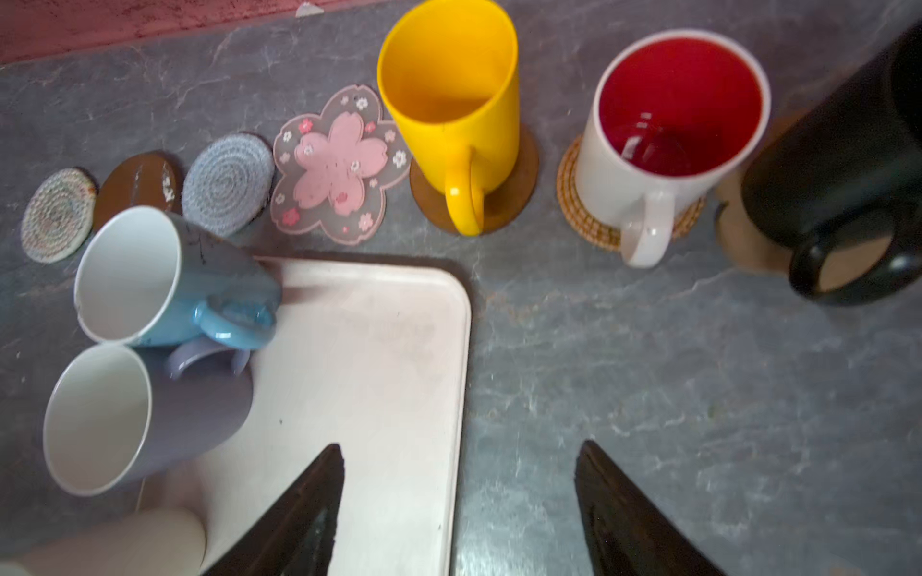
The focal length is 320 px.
If we only count the gripper's forward direction, how far is the brown disc coaster located at (524, 170) from the fingertips (centimetres)? Leave out the unit.
21.3

If we only count the gripper's forward direction, how far is the wicker coaster located at (569, 199) from the fingertips (centimetres)? Leave out the unit.
19.8

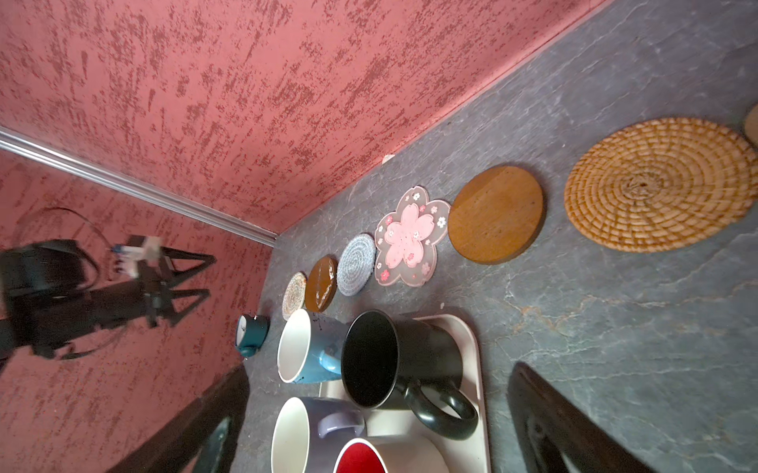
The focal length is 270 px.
If we only count the gripper's forward direction, how far is the wicker disc from the fingertips (centimetres)? Leave out the unit.
13.8

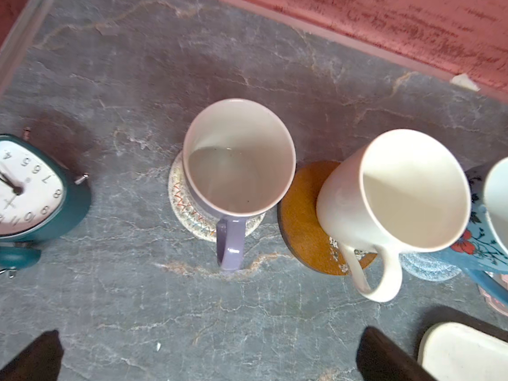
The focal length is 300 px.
If we only count the gripper's forward direction, how far is the teal clock located at (16, 190) from the fingertips (centimetres)? Leave out the unit.
15.2

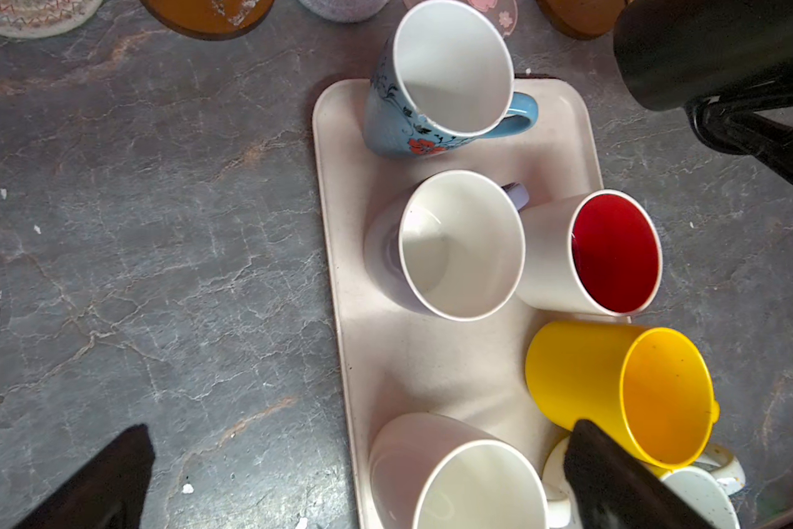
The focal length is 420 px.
If we only count the gripper's forward direction, how far is the black cup from the fingertips (centimetres)? Leave out the unit.
19.9

